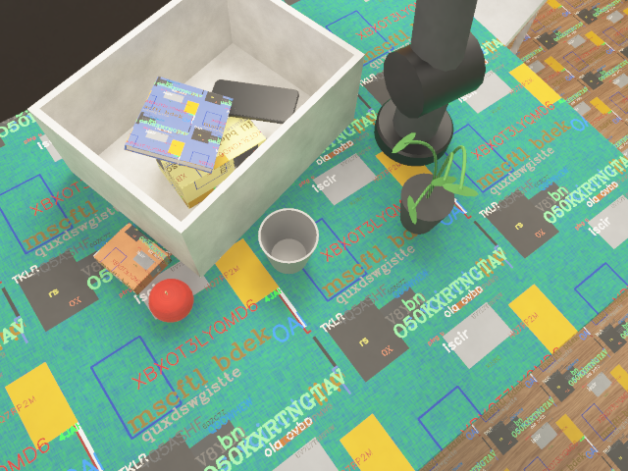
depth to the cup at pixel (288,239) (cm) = 88.7
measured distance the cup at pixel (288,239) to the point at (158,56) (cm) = 37.7
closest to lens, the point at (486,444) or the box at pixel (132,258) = box at pixel (132,258)
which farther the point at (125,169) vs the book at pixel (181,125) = point at (125,169)
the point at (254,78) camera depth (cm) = 102.2
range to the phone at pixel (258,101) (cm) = 89.7
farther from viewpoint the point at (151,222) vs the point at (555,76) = point at (555,76)
